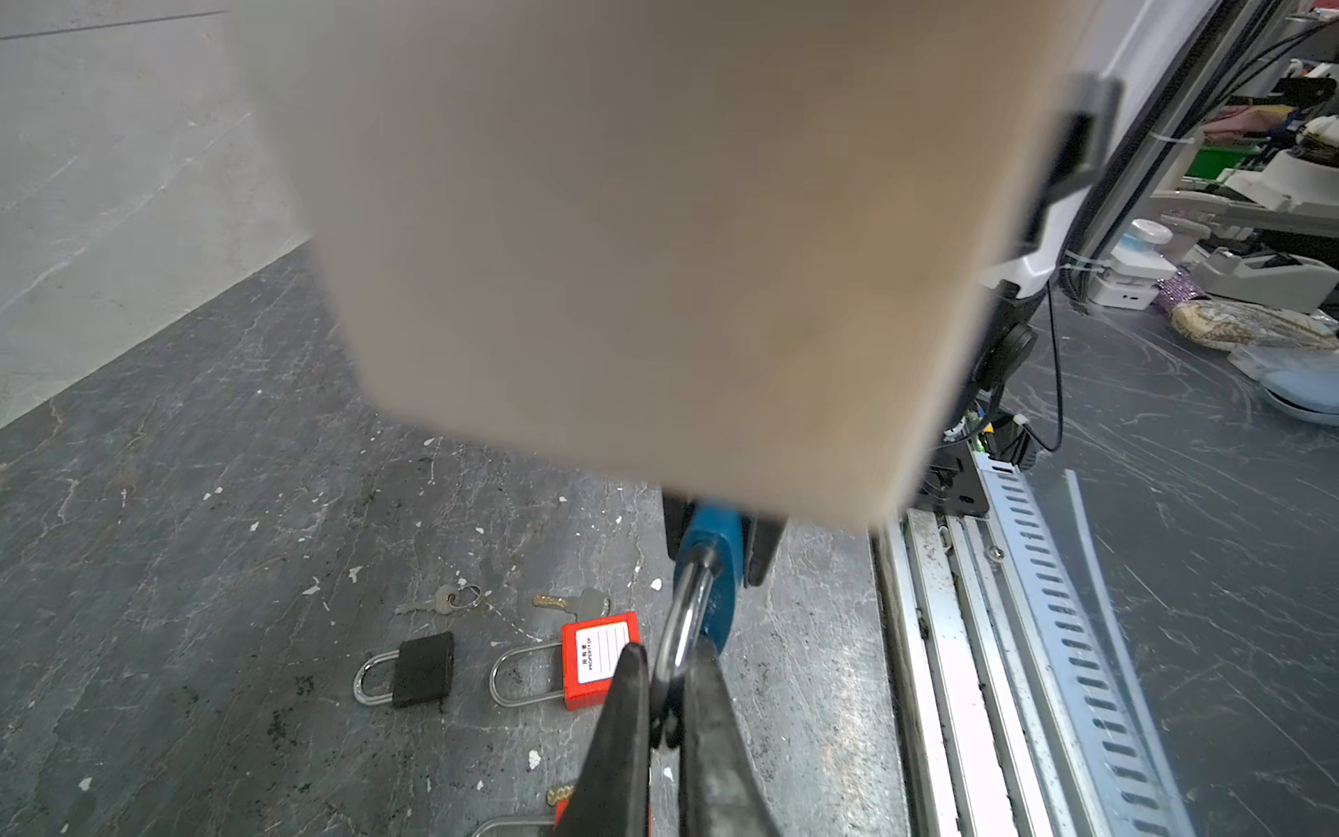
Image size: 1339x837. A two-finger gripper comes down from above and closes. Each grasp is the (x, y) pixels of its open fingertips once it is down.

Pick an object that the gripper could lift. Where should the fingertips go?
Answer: [[547, 677], [658, 650]]

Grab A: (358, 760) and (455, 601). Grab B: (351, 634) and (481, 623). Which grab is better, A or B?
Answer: A

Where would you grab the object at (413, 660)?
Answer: [[396, 733], [413, 627]]

